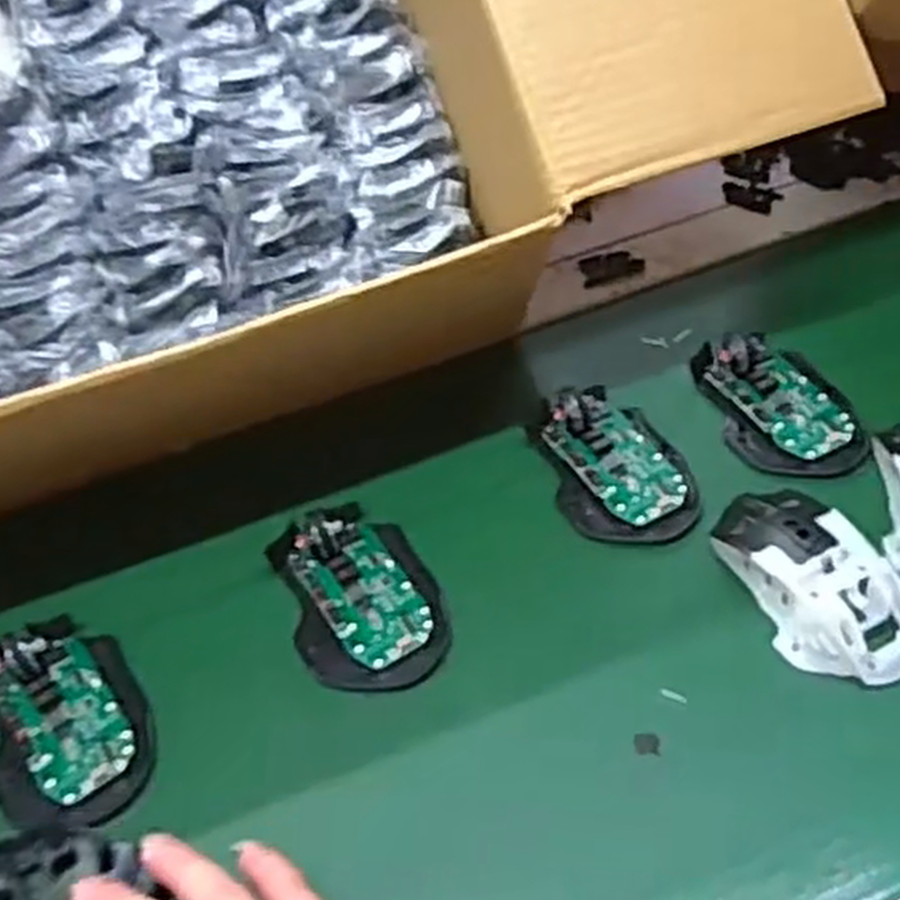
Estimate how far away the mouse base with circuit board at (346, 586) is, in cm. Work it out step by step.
Edge pixels: (333, 506), (394, 691)
Actual size ≈ 10.1 cm
Size in the image = √((394 - 333)² + (691 - 506)²) = 195 px
Focal length ≈ 1070 px
Depth = focal length · actual size / size in the image = 1070 · 10.1 / 195 = 55.4 cm
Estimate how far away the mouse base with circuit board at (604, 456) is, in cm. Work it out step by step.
Edge pixels: (542, 400), (675, 541)
Actual size ≈ 10.9 cm
Size in the image = √((675 - 542)² + (541 - 400)²) = 194 px
Depth = focal length · actual size / size in the image = 1070 · 10.9 / 194 = 60.1 cm
